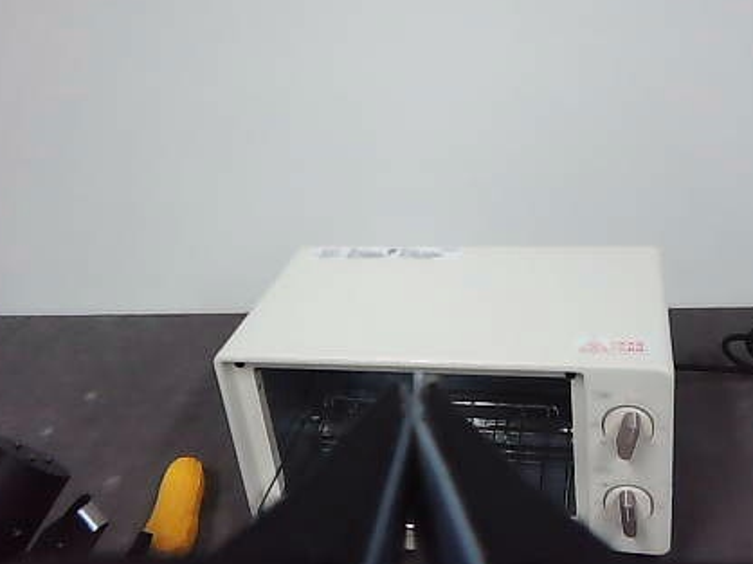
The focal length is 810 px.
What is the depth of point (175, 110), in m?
1.029
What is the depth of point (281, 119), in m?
1.014
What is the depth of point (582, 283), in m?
0.702
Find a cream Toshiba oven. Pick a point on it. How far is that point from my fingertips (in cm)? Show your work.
Where the fingertips would meet: at (426, 437), depth: about 12.3 cm
Cream Toshiba oven: at (543, 343), depth: about 62.1 cm
Forward = object depth - fingertip depth = 62.1 - 12.3 = 49.8 cm
Right of the fingertips: about 9.3 cm
Down from the fingertips: about 4.8 cm
Total distance = sqrt(forward^2 + right^2 + down^2) = sqrt(49.8^2 + 9.3^2 + 4.8^2) = 50.9 cm
